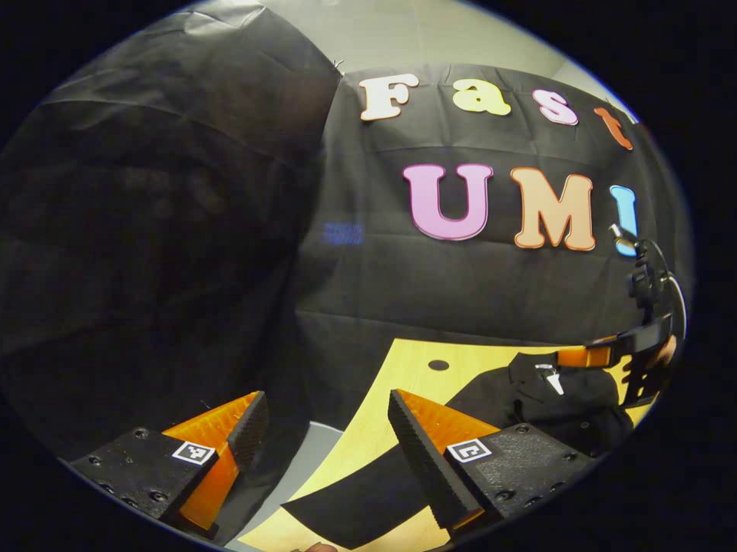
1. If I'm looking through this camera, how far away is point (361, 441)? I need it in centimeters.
28.3 centimetres.
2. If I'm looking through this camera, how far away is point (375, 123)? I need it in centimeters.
79.1 centimetres.
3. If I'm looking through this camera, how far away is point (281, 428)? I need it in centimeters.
74.8 centimetres.
